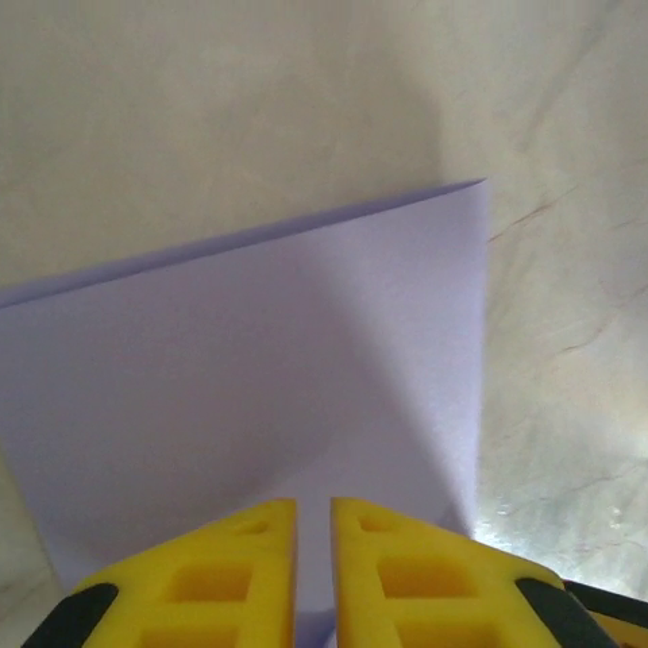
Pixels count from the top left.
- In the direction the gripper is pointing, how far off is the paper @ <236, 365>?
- Approximately 1.2 centimeters
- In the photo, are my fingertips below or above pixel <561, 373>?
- Below
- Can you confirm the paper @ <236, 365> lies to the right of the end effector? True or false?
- False
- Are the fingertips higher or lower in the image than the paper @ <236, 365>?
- Lower
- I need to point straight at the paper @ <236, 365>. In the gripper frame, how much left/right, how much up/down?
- 1.3 centimeters left and 2.6 centimeters up
